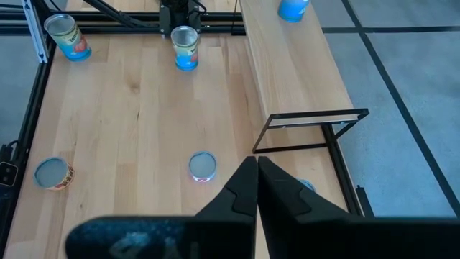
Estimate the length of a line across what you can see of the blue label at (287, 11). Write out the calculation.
Physical size ≈ 6.6 cm
Edges: (278, 11), (305, 11)
Size in the image = 305 - 278 = 27 px
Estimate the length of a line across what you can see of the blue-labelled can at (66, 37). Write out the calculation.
Physical size ≈ 6.8 cm
Edges: (57, 45), (78, 29)
Size in the image = √((78 - 57)² + (45 - 29)²) = 26 px
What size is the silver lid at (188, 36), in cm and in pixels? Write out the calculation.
Physical size ≈ 6.9 cm
Edges: (170, 36), (198, 36)
Size in the image = 198 - 170 = 28 px
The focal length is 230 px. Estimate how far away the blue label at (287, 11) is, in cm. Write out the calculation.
Distance from the camera = focal length · physical size / size in the image = 230 · 6.6 / 27 = 56.2 cm
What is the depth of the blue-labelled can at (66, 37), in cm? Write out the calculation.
Distance from the camera = focal length · physical size / size in the image = 230 · 6.8 / 26 = 60.2 cm
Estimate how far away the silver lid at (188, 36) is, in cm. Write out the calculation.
Distance from the camera = focal length · physical size / size in the image = 230 · 6.9 / 28 = 56.7 cm
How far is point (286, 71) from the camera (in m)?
0.52
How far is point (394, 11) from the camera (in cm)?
225.9
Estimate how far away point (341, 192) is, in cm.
56.1
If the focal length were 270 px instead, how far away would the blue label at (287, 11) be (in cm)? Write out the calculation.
Distance from the camera = focal length · physical size / size in the image = 270 · 6.6 / 27 = 66.0 cm
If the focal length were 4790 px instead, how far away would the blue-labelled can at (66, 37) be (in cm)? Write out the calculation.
Distance from the camera = focal length · physical size / size in the image = 4790 · 6.8 / 26 = 1252.8 cm
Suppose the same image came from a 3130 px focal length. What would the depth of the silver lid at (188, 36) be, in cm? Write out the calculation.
Distance from the camera = focal length · physical size / size in the image = 3130 · 6.9 / 28 = 771.3 cm
